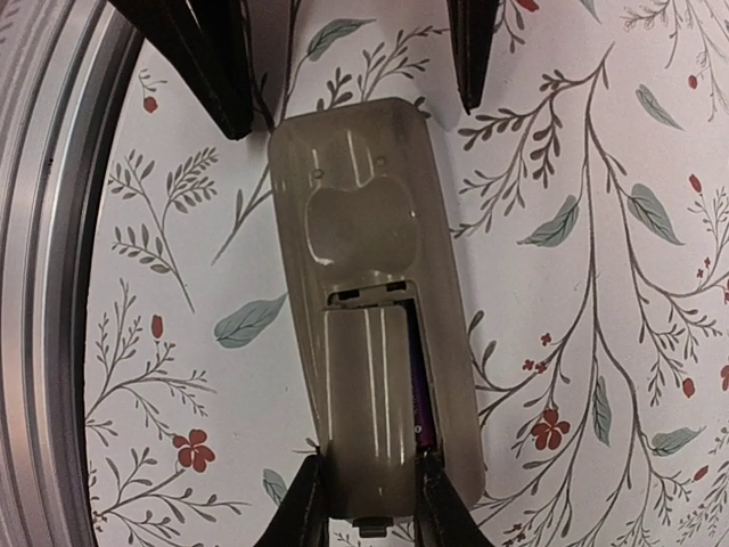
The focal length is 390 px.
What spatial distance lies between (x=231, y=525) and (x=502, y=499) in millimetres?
106

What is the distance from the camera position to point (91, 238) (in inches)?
5.41

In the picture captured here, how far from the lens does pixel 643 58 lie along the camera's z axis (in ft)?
0.385

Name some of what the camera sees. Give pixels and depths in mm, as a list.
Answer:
- battery (420, 401): 101 mm
- grey cover (365, 399): 93 mm

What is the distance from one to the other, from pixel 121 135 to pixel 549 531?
23.5 centimetres

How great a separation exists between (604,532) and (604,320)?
9.5cm

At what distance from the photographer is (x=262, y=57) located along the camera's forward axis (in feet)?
0.415

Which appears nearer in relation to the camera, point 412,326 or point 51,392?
point 412,326

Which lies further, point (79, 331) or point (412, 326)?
point (79, 331)

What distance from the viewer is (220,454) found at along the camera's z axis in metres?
0.127

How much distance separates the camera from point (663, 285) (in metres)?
0.117

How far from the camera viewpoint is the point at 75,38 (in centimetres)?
13.3

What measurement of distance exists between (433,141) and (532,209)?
0.040 m

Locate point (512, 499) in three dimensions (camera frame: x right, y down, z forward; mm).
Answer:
(54, 85, 120)

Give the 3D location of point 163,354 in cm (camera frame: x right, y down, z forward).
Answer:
(-7.5, 3.1, 12.8)

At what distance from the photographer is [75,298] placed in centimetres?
13.8

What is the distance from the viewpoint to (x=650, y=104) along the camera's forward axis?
117mm
